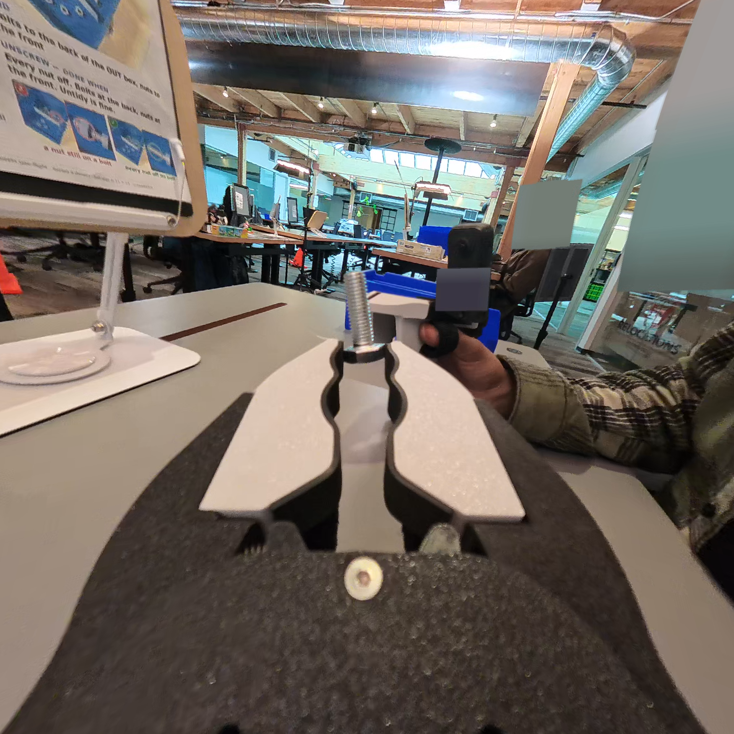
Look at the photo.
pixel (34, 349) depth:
32.1 cm
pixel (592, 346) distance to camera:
383.4 cm
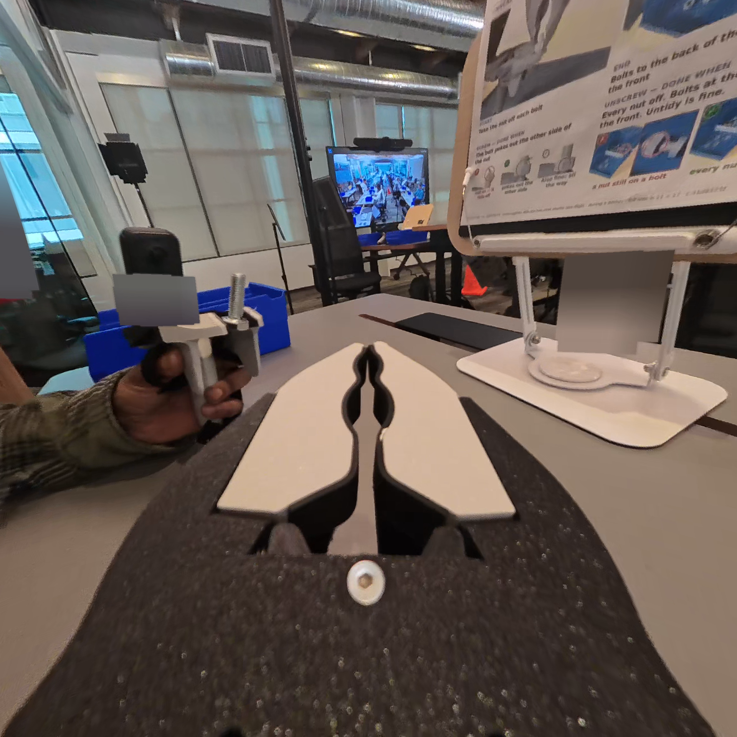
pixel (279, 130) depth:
467.5 cm
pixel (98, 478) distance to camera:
29.8 cm
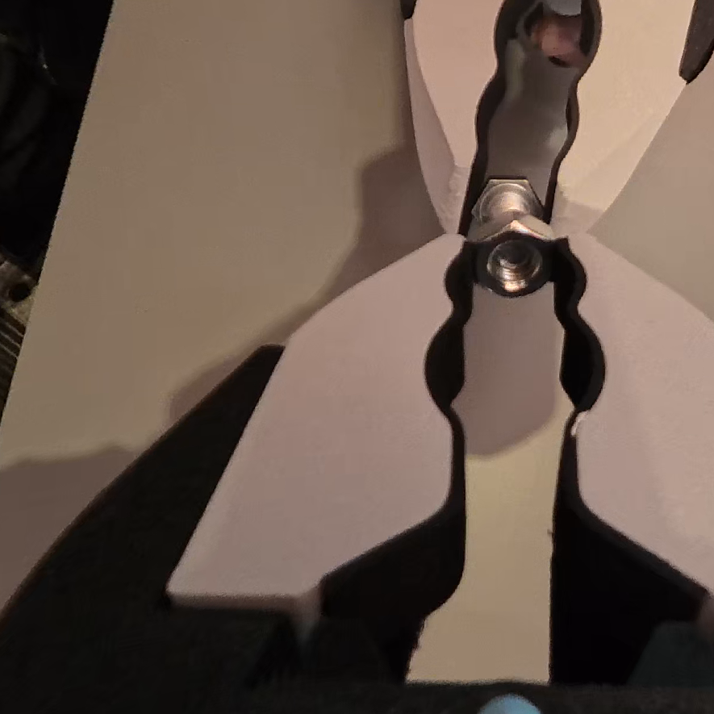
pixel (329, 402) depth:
8.9 cm
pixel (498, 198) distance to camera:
15.4 cm
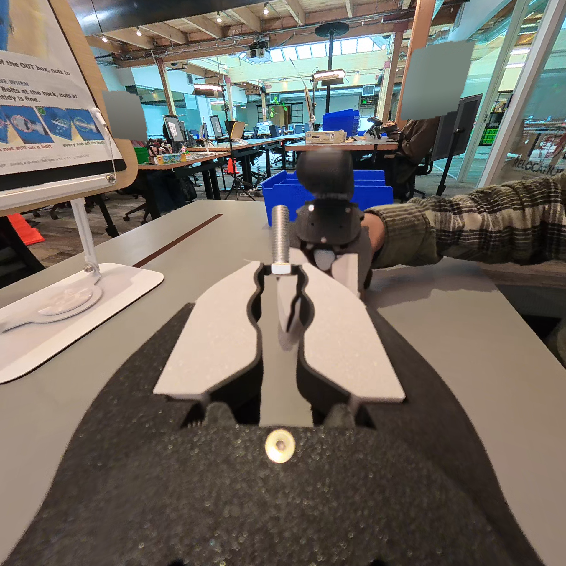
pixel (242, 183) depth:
391.3 cm
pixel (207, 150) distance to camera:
296.1 cm
